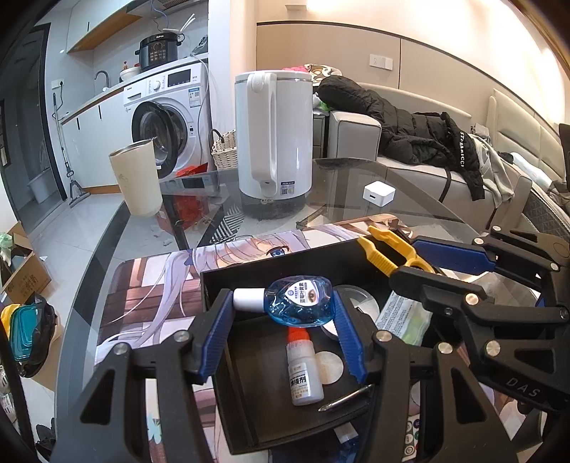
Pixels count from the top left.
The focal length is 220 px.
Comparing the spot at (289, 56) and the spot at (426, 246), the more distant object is the spot at (289, 56).
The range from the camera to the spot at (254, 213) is 34.6cm.
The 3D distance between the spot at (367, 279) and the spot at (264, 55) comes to 163.2cm.
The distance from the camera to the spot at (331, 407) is 11.4cm.
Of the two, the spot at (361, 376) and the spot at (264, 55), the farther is the spot at (264, 55).
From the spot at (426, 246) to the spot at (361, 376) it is 9.4cm.
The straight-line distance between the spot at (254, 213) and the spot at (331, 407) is 29.0cm.
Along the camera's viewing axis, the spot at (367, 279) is 20.8cm out.
